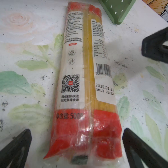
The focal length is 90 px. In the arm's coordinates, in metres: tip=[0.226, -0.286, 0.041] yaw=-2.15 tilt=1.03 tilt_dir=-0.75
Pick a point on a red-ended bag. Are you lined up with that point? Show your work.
Red-ended bag: at (86, 87)
Going straight down, the gripper lands at: (76, 135)
Gap right in the picture: about 0.012 m
Gap up in the picture: about 0.051 m
Picture right, in the arm's axes = (cos(yaw), sin(yaw)) = (cos(-2.15), sin(-2.15)) = (-0.547, -0.837)
Picture up, in the arm's axes = (-sin(yaw), cos(yaw)) = (0.837, -0.547)
Move = gap right * picture right + gap up * picture up = 0.012 * (-0.547, -0.837) + 0.051 * (0.837, -0.547) = (0.036, -0.038) m
Goal = tip + move = (0.226, -0.286) + (0.036, -0.038) = (0.262, -0.324) m
Length of the move = sqrt(0.036^2 + (-0.038)^2) = 0.052 m
Lined up (within 0.02 m)? 0.052 >= 0.02, so no
